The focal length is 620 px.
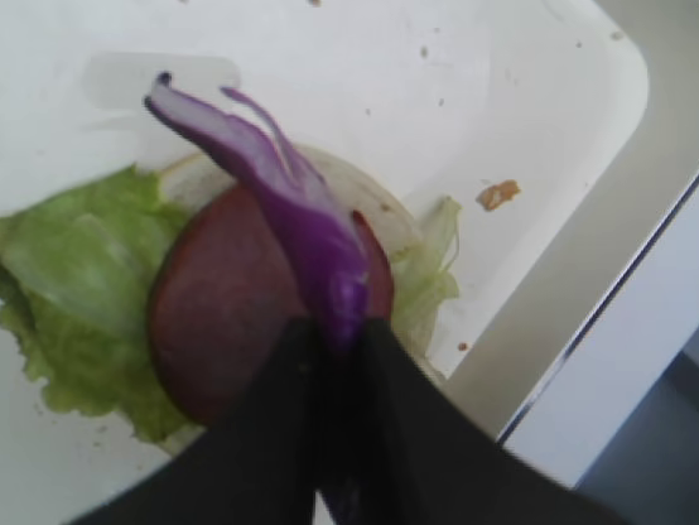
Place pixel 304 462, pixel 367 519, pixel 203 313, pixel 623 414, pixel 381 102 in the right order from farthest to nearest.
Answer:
1. pixel 623 414
2. pixel 381 102
3. pixel 203 313
4. pixel 367 519
5. pixel 304 462

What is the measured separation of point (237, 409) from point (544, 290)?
0.424ft

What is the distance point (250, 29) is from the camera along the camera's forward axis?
155mm

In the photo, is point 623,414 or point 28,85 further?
point 623,414

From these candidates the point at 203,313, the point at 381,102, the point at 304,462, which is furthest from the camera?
the point at 381,102

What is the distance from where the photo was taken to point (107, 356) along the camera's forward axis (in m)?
0.145

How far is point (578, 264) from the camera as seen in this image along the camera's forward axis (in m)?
0.186

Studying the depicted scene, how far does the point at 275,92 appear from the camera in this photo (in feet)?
0.527

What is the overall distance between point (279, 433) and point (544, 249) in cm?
13.9

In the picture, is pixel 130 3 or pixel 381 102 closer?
pixel 130 3

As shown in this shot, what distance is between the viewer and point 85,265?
13.5 cm

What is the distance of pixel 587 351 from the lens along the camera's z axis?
0.695ft

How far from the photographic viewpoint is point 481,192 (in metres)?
0.184

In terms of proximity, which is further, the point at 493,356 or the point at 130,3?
the point at 493,356

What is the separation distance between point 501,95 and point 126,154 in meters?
0.105

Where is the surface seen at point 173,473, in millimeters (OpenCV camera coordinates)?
(-19, 23, 68)

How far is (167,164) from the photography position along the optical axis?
0.518 ft

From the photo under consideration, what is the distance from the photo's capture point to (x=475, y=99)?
0.577 ft

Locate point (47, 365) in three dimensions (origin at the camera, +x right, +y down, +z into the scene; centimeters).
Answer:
(-6.6, 2.2, 13.5)

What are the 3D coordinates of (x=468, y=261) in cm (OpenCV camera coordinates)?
(3.6, 0.0, 18.9)

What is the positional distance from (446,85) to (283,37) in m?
0.048

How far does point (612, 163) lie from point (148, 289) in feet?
0.466

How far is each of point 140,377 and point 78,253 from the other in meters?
0.033
